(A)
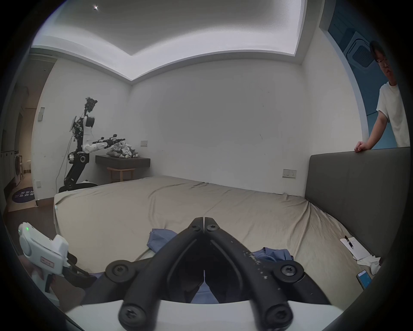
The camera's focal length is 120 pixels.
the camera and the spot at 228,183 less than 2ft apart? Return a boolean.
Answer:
false
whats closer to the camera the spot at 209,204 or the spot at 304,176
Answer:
the spot at 209,204
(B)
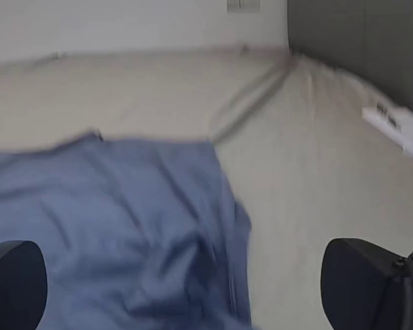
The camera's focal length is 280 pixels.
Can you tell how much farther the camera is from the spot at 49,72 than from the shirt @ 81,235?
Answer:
2.4ft
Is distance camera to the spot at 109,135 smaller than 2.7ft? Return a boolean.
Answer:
true
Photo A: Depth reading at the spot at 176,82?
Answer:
5.4ft
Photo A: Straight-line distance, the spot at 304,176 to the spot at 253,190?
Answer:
2.2ft
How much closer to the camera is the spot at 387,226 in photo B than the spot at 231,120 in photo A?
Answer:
3.6ft
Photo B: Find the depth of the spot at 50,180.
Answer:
1.3ft
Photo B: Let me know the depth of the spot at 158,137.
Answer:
1.7ft
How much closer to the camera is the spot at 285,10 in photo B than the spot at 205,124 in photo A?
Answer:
0.7ft
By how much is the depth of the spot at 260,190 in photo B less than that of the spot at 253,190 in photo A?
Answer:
3.2ft
